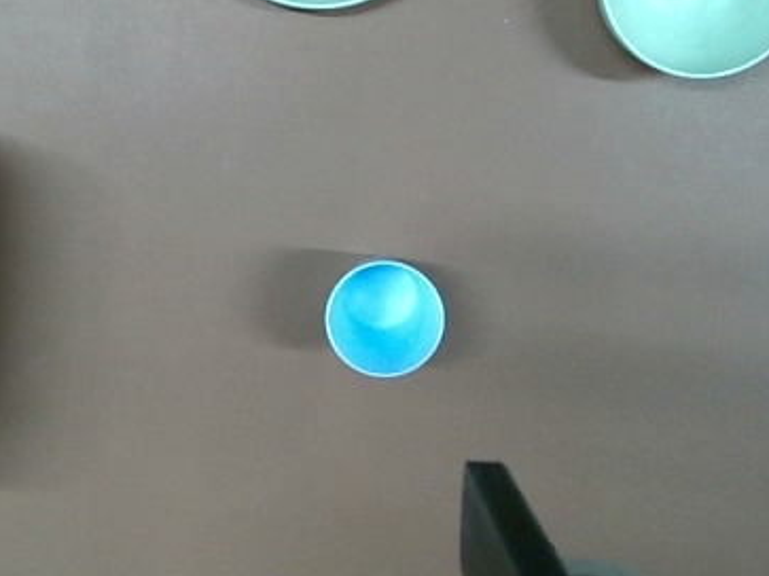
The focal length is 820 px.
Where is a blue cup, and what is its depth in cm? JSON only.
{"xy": [386, 312], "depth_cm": 60.1}
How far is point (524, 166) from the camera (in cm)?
60.4
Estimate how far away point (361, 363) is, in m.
0.55
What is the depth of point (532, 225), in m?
0.61
